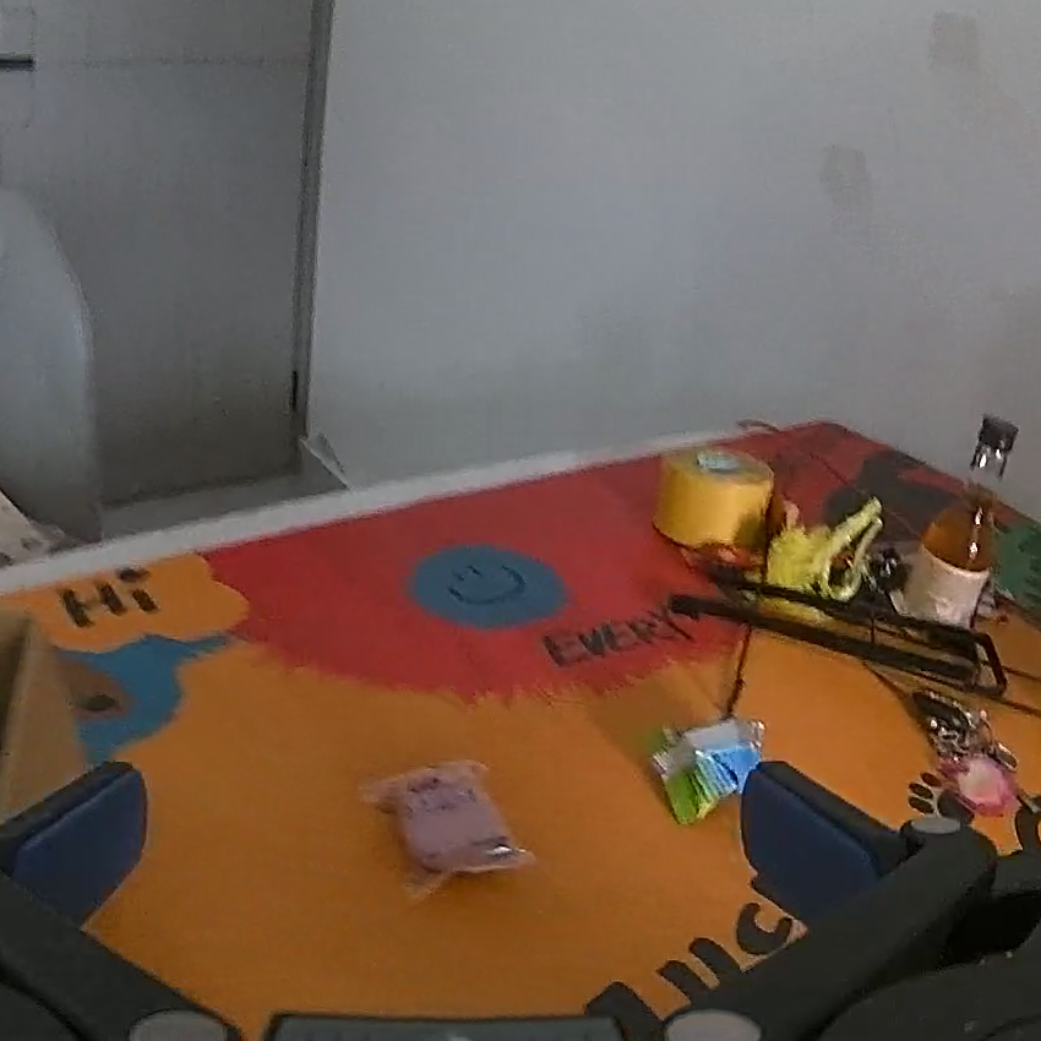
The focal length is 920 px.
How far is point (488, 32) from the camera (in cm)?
130.0
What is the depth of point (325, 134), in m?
1.836
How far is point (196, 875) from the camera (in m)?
0.333
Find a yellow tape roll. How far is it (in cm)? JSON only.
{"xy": [717, 492], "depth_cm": 58.5}
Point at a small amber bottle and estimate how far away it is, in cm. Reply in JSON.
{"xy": [955, 554], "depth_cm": 51.5}
